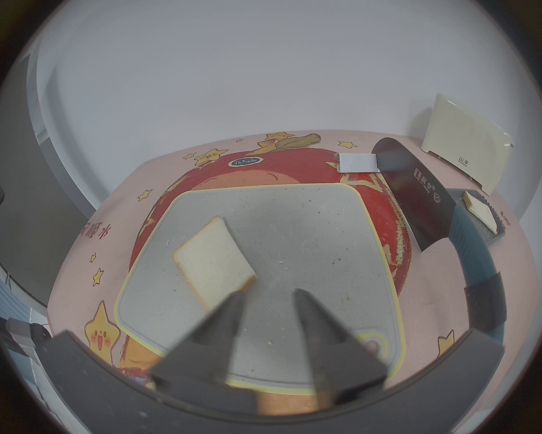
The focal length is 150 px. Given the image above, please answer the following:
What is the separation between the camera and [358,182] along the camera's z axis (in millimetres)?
177

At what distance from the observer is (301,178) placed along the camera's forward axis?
198 millimetres

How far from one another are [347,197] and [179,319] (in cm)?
20.5

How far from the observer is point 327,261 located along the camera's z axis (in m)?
0.11

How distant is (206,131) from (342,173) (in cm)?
38.9

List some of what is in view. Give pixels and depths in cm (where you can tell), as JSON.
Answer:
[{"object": "teal handle", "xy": [471, 248]}, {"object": "bread", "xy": [214, 268], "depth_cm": 11.3}, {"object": "dark-bladed knife", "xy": [417, 189]}, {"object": "white card", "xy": [358, 163], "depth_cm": 18.4}]

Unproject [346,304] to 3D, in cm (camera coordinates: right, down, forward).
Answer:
(5.3, 6.2, 8.7)

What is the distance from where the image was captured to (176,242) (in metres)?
0.15

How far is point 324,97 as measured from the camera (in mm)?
292

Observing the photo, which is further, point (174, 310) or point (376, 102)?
point (376, 102)

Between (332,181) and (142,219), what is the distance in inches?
11.52

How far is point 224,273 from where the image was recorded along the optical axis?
11.0cm

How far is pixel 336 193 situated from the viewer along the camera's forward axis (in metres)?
0.17

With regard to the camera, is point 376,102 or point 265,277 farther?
point 376,102

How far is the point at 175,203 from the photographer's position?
19.8cm

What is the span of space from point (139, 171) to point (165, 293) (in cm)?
46.8

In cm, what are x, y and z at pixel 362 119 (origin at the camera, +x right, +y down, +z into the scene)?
(25.3, -26.6, 31.5)

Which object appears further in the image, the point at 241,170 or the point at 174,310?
the point at 241,170
